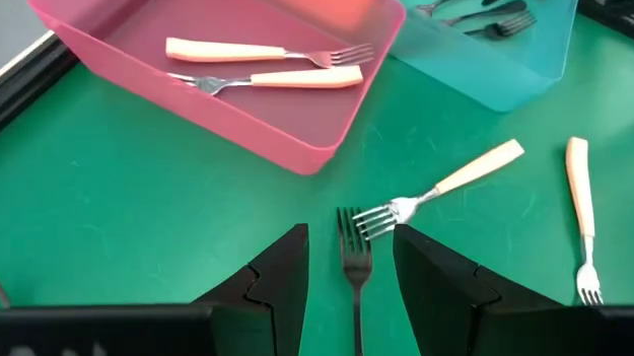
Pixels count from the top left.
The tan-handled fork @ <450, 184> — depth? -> Approximately 31.2 cm.
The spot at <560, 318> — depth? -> Approximately 4.0 cm.
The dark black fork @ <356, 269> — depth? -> Approximately 25.8 cm.
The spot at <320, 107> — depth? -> Approximately 32.3 cm.
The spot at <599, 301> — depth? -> Approximately 29.0 cm.
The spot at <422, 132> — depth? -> Approximately 33.5 cm.
